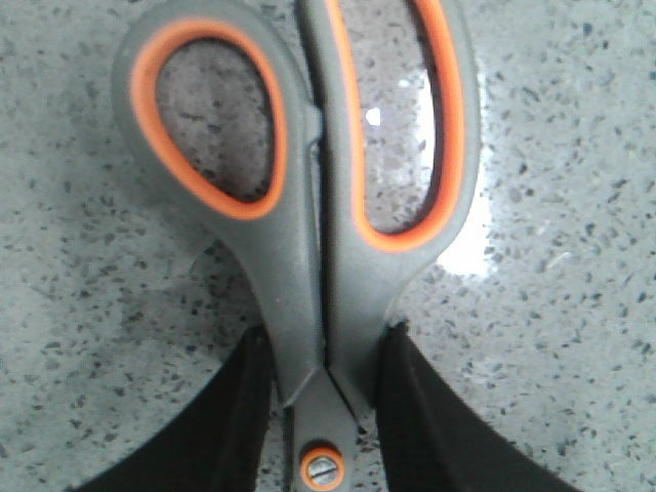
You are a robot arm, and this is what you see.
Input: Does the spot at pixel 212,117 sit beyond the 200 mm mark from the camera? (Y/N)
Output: N
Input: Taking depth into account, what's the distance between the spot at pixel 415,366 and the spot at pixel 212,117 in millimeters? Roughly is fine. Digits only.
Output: 70
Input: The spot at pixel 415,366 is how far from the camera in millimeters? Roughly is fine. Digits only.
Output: 96
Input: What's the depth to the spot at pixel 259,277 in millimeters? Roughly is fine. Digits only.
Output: 109
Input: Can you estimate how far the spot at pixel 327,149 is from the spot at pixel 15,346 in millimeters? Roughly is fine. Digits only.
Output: 90
